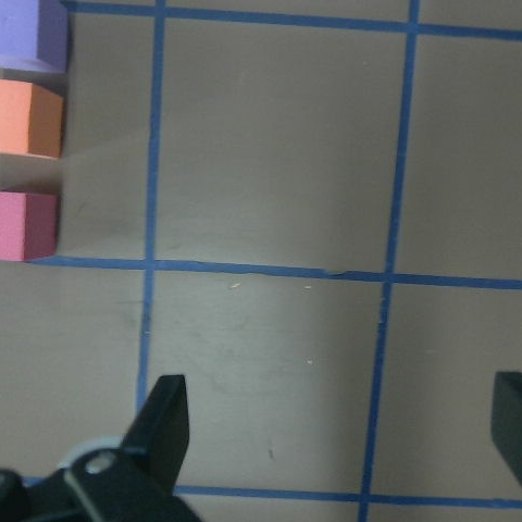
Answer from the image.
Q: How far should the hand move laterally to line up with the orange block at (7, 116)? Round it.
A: 27 centimetres to the left
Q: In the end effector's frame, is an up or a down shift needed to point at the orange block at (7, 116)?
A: up
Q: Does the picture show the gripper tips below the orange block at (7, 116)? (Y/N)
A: Y
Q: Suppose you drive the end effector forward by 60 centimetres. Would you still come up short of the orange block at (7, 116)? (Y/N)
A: N
